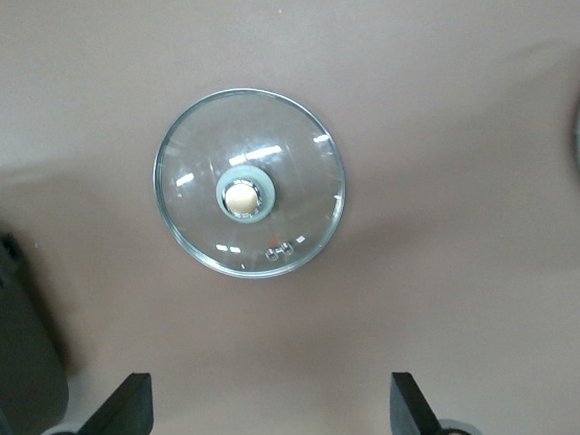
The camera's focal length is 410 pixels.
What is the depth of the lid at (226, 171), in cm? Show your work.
Physical size ~ 23.9 cm
Opposite edges: (163, 140), (335, 226)
Apparent size = sqrt((335 - 163)**2 + (226 - 140)**2) = 192 px
Depth = focal length * physical size / apparent size = 410 * 23.9 / 192 = 51.0 cm
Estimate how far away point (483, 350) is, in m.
0.566
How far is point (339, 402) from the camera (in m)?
0.604
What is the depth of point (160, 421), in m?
0.631
